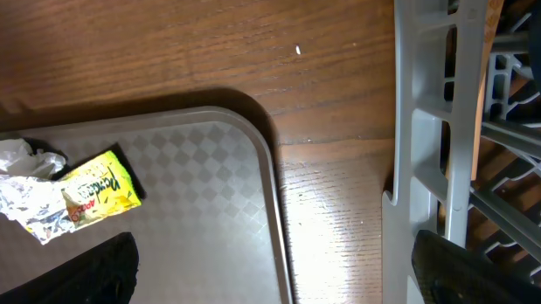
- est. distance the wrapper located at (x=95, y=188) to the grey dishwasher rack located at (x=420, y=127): 26.9 centimeters
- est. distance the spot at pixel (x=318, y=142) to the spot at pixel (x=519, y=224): 13.5 centimeters
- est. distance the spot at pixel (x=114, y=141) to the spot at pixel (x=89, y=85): 5.3 centimeters
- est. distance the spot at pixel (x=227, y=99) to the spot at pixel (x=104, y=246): 16.7 centimeters
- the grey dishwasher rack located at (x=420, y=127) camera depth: 15.5 centimeters
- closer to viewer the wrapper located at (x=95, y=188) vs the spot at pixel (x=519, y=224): the spot at pixel (x=519, y=224)
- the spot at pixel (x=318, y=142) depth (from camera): 23.1 centimeters
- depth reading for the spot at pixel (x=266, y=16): 20.8 centimeters
